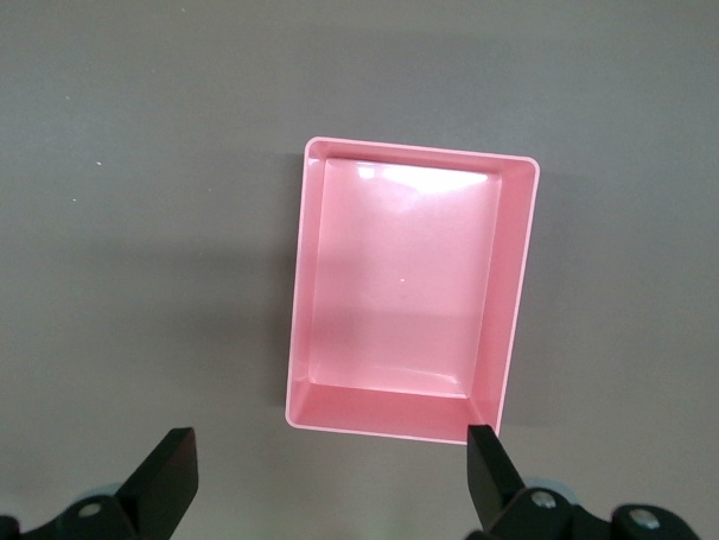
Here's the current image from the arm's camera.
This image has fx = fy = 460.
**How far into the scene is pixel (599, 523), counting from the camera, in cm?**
10.3

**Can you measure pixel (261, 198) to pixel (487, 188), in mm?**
282

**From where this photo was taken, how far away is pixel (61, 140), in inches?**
22.7

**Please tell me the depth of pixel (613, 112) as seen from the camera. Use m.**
0.545

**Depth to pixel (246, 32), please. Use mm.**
547

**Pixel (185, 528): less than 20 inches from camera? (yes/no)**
no

